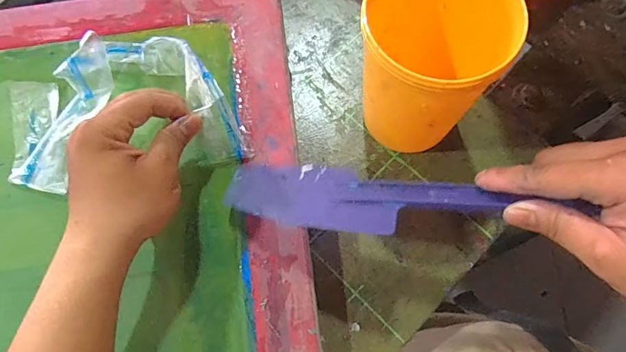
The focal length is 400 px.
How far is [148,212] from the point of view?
229 millimetres

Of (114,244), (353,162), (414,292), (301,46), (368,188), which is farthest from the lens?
(301,46)

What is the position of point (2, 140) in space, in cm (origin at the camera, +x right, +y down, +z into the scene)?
(-24.5, -2.8, 31.4)

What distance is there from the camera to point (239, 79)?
31.4 cm

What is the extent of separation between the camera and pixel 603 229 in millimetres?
187

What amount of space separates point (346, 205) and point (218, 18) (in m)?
0.199

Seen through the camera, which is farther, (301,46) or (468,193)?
(301,46)

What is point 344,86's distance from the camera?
1.140 ft

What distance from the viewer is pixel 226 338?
265mm

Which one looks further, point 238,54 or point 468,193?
point 238,54

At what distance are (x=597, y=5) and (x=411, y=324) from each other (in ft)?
0.923

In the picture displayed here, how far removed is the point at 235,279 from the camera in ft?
0.899

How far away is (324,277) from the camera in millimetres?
300

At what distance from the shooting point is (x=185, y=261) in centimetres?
28.1

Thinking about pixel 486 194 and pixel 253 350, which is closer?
pixel 486 194

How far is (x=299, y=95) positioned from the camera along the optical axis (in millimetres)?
347

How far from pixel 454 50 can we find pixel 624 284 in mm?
189

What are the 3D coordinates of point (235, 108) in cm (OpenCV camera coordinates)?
(-5.9, -5.2, 30.7)

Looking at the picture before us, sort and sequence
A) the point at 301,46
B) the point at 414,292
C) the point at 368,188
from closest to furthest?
1. the point at 368,188
2. the point at 414,292
3. the point at 301,46

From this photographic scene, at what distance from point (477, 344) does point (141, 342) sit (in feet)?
0.794

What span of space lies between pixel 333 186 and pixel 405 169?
3.37 inches

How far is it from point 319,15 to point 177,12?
0.413 ft

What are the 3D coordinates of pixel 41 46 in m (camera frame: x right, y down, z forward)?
(-0.230, -0.110, 0.337)
